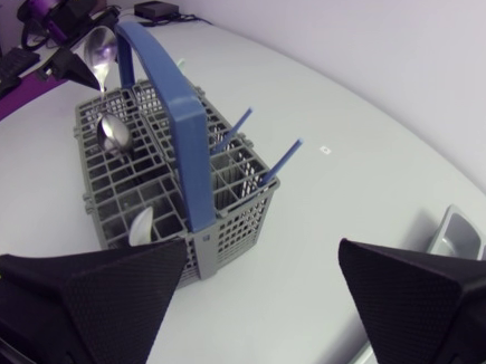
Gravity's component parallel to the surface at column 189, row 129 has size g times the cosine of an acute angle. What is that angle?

8 deg.

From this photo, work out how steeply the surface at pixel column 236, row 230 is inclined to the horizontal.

90 deg.

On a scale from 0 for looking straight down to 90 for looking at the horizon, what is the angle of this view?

40 deg.

